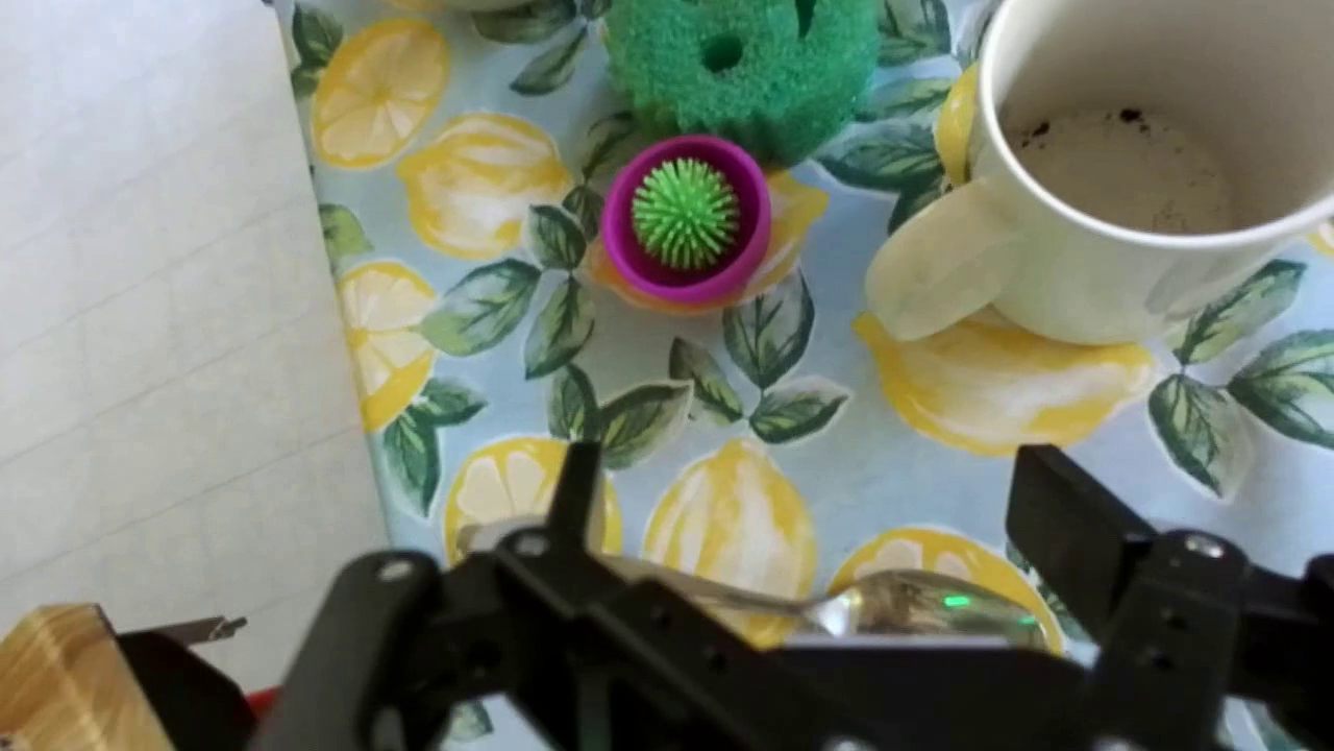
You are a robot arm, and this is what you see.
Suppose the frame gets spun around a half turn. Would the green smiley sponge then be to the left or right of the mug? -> right
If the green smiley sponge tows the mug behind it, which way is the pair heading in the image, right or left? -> left
